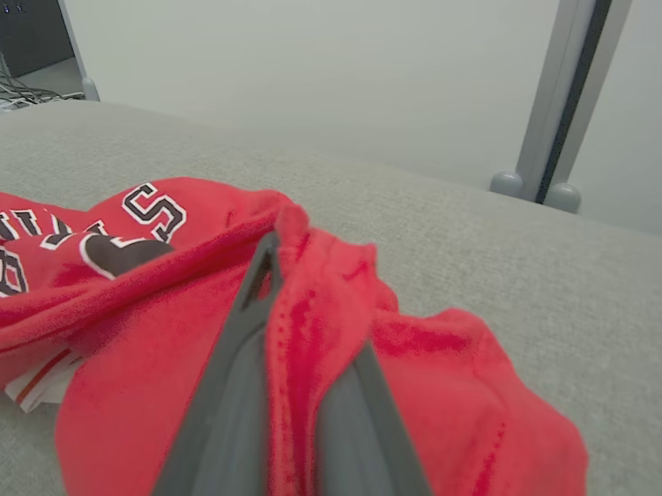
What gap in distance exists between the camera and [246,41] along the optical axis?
69.0 centimetres

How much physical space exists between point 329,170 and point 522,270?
173mm

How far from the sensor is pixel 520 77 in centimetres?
52.2

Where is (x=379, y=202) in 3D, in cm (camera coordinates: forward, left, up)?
(31.8, -3.5, 3.4)

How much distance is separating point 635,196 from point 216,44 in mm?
668

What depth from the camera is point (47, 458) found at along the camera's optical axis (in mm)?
165

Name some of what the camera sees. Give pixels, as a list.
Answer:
- red cloth (308, 286)

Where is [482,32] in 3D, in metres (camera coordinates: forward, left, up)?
(0.514, -0.181, 0.260)

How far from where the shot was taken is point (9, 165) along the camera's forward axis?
366mm

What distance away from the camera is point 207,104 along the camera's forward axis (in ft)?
2.68

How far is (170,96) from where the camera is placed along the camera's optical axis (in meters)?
0.86

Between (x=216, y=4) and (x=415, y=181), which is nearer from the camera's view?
(x=415, y=181)

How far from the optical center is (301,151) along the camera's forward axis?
0.40m

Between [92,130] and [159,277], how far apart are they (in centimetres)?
38.2

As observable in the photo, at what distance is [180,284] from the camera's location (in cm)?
13.7

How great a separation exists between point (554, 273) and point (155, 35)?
83.2cm

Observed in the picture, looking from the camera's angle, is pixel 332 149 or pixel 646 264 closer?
pixel 646 264

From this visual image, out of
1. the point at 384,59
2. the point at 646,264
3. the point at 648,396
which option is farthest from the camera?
the point at 384,59
